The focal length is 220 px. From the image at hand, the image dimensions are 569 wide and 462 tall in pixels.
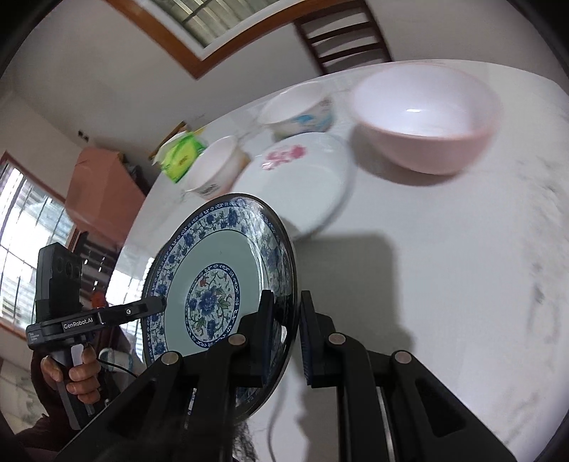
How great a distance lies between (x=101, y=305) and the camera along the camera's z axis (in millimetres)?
1894

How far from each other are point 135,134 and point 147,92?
598mm

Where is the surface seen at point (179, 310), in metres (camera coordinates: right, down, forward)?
(-0.104, 0.070, 0.195)

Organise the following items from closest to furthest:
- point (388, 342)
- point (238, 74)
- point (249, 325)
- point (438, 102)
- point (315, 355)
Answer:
point (315, 355), point (249, 325), point (388, 342), point (438, 102), point (238, 74)

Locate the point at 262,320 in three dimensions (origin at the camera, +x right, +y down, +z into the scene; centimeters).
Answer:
(-1.0, 3.5, 9.3)

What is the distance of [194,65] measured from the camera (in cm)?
88.5

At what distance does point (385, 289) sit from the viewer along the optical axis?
16.5 centimetres

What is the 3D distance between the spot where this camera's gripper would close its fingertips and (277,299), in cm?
0.5

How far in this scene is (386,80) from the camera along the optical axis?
17.1 cm

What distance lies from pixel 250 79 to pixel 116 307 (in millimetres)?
1232

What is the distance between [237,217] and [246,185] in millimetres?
131

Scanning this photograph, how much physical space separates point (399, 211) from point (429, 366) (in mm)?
141

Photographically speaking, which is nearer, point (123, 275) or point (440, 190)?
point (440, 190)

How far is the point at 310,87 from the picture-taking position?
28.4 cm

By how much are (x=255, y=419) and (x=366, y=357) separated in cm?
17.6

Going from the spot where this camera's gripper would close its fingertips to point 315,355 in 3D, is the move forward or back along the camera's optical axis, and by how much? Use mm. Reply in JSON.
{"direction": "back", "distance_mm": 58}

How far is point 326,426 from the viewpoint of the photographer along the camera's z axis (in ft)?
0.423

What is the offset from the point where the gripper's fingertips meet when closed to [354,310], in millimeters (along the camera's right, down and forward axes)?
(58, 21, 41)

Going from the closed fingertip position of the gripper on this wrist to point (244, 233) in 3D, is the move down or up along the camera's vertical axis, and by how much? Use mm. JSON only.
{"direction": "up", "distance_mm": 43}

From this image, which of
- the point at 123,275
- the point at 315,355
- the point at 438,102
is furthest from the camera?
the point at 123,275

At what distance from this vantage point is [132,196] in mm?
1910

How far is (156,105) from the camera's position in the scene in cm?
119.1

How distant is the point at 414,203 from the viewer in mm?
182

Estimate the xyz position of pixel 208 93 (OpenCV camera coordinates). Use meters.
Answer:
(-0.467, -0.920, 1.073)

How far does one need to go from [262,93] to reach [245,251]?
120.2cm

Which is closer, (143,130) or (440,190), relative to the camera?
(440,190)

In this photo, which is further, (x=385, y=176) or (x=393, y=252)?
(x=385, y=176)
